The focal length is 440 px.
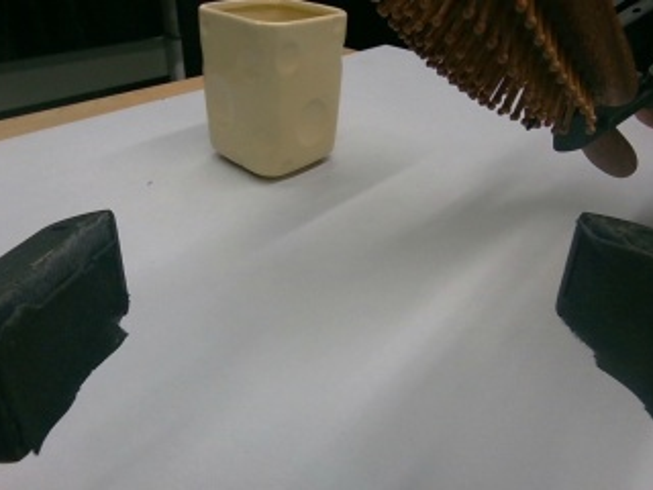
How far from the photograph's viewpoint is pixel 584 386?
0.205 meters

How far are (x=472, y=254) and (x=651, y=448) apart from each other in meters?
0.130

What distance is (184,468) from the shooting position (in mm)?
159

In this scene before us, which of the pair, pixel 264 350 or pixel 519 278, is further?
pixel 519 278

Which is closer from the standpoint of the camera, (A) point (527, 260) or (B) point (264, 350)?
(B) point (264, 350)

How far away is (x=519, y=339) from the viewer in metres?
0.224

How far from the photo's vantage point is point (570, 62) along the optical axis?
151mm

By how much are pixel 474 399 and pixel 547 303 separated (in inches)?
3.42

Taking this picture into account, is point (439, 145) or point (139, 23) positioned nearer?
point (439, 145)

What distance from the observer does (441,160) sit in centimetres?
38.2

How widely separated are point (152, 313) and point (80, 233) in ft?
0.511

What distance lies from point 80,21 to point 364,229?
1.756 meters

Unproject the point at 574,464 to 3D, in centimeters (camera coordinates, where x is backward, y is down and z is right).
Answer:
(-17.4, 8.5, 9.6)

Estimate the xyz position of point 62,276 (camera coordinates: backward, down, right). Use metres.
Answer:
(-0.069, 0.005, -0.042)

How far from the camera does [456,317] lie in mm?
234

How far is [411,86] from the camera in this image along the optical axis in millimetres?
541

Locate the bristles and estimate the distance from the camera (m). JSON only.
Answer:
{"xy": [490, 56], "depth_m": 0.144}

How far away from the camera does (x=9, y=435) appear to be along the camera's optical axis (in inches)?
2.31
